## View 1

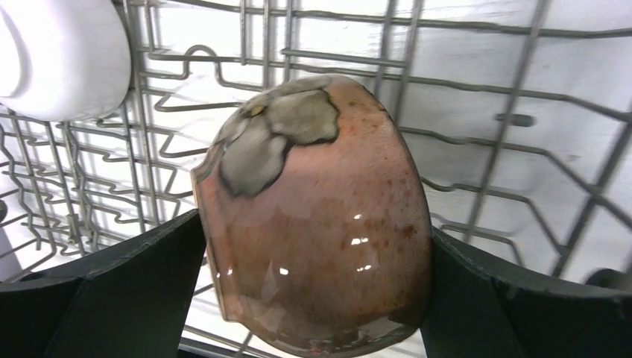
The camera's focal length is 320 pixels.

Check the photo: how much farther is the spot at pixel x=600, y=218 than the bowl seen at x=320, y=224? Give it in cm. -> 8.4 cm
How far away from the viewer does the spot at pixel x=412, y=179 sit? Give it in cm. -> 10.2 cm
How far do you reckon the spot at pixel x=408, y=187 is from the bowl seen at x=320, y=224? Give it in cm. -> 3.0 cm
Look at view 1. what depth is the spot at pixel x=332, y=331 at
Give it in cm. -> 9.7 cm
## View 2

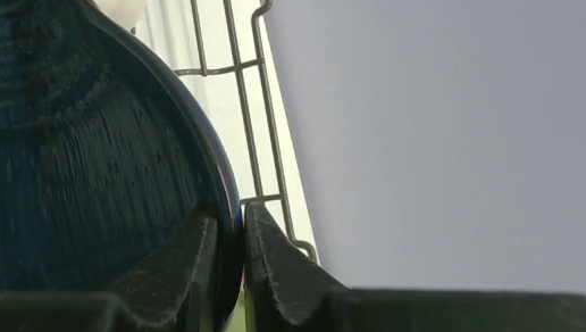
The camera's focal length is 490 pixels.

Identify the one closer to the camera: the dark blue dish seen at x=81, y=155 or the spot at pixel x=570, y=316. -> The spot at pixel x=570, y=316
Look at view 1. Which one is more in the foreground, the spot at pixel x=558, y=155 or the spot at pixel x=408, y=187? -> The spot at pixel x=408, y=187
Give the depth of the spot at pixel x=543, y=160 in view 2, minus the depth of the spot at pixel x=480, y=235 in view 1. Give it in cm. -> 29.3 cm
